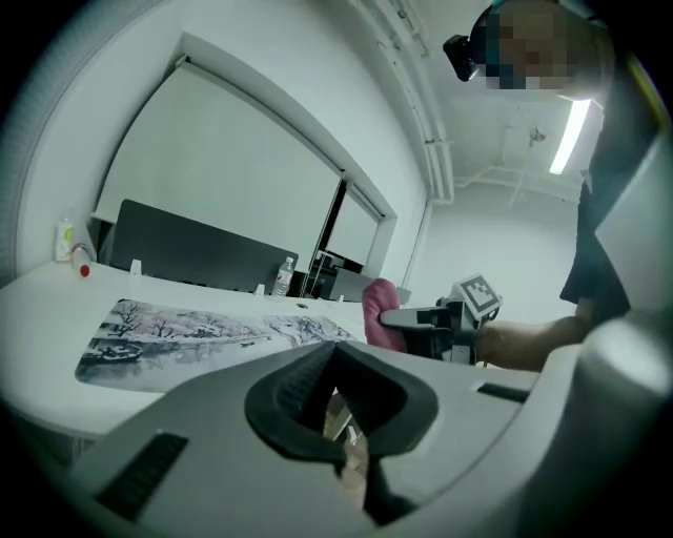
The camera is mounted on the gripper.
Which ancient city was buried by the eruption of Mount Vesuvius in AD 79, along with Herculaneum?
Pompeii
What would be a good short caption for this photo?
Gripper's view of a white office desk
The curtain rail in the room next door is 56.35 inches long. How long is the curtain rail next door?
56.35 inches
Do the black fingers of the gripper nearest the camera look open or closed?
Closed, or nearly so
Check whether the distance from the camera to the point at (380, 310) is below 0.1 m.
No
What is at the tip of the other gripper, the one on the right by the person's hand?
A soft-looking pinkish-red object
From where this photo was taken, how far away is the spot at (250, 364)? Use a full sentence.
The camera is separated from the spot at (250, 364) by 0.071 m.
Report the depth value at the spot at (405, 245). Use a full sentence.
Measured from the camera, the spot at (405, 245) is 2.193 m away.
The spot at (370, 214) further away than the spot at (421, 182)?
No
